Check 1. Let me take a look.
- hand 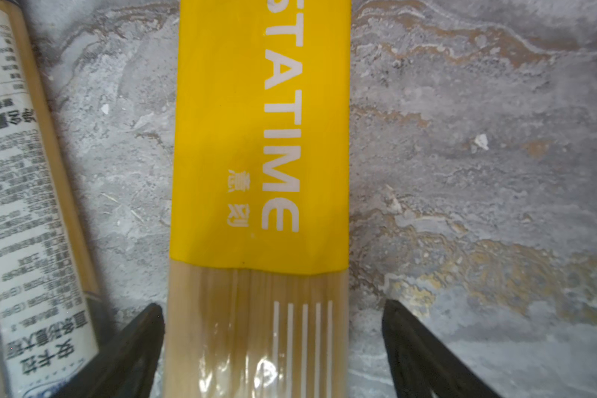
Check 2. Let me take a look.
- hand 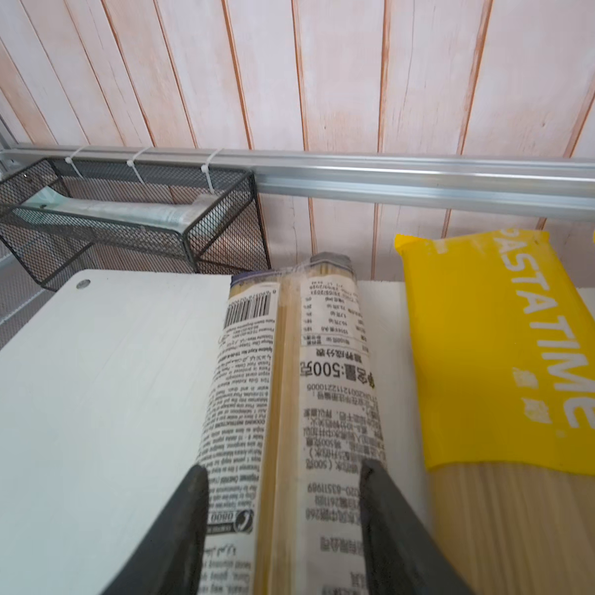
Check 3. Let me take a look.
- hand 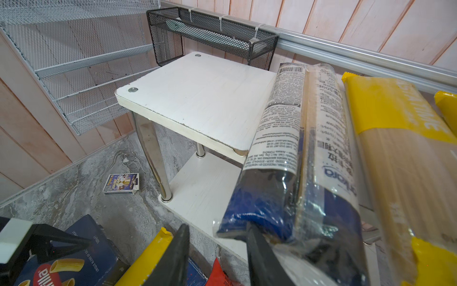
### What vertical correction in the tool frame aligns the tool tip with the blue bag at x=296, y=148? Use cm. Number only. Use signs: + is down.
-2.8

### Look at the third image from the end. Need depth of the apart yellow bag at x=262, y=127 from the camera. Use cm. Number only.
10.3

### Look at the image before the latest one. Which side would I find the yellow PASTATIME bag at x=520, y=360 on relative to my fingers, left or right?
right

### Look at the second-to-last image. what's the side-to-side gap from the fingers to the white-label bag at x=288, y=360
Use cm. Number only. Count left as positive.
-0.7

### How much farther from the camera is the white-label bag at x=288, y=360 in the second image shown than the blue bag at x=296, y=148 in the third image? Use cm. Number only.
4.4

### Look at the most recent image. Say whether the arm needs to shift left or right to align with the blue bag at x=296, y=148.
right

